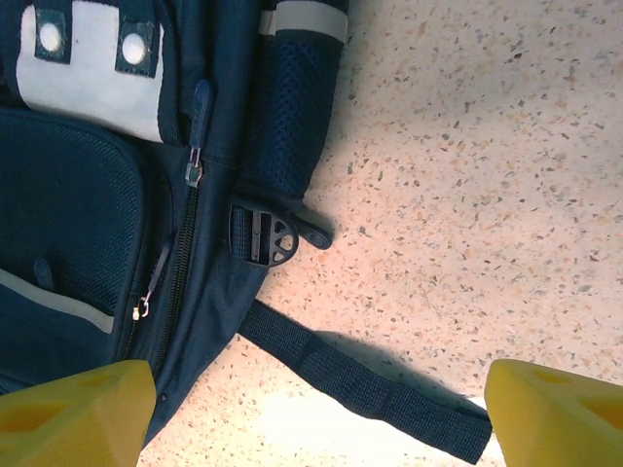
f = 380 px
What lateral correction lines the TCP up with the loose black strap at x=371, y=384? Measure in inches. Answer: About 1.1 in right, I think.
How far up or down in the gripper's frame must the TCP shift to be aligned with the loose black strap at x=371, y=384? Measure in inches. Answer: It's 3.1 in down in the gripper's frame.
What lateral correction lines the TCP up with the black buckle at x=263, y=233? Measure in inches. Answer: About 1.0 in left, I think.
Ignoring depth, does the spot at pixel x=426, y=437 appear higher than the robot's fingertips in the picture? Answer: No.
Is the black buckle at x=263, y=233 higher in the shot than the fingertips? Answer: Yes.
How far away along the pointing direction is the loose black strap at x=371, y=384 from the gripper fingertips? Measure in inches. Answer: The loose black strap at x=371, y=384 is 2.8 in ahead.
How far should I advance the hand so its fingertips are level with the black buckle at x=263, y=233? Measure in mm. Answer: 93 mm.
